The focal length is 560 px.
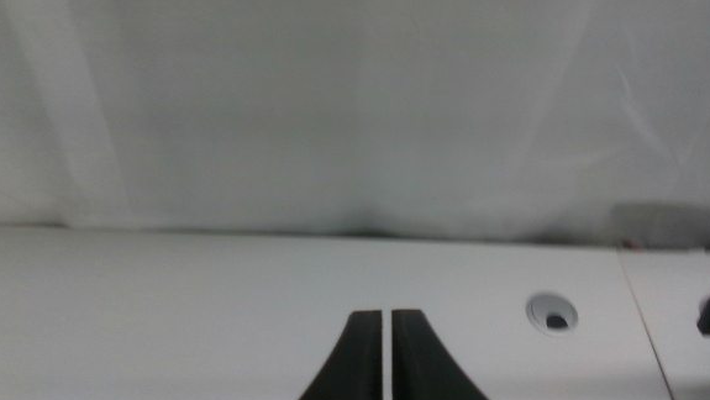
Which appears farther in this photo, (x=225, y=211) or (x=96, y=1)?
(x=225, y=211)

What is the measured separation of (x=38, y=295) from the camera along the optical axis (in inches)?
24.43

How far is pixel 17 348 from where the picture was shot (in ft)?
1.87

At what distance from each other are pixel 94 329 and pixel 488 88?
18.90 inches

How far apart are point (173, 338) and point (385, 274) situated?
0.800 ft

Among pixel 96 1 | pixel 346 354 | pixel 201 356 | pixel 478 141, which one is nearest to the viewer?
pixel 346 354

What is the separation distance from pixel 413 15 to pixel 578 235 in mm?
402

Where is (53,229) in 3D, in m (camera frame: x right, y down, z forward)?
(-0.365, 0.035, 0.691)

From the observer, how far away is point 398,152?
63.1cm

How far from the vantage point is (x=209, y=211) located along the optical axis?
2.197 feet

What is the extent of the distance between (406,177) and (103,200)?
1.155 ft

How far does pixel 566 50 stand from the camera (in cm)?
55.6

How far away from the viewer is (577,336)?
1.987 feet

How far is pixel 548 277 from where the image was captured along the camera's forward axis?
2.206 feet

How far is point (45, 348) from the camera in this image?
1.879 ft

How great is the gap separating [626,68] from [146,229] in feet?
1.88

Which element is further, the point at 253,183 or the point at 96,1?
the point at 253,183

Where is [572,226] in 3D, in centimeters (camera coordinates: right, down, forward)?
(28.9, 3.5, 73.7)

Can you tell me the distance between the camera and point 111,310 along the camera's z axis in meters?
0.61

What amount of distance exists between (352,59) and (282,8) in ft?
0.27

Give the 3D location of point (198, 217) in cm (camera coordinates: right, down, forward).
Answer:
(-18.7, 2.1, 67.5)

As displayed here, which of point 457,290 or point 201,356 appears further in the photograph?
point 457,290

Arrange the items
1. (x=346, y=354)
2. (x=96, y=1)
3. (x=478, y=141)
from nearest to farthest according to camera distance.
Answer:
(x=346, y=354), (x=96, y=1), (x=478, y=141)
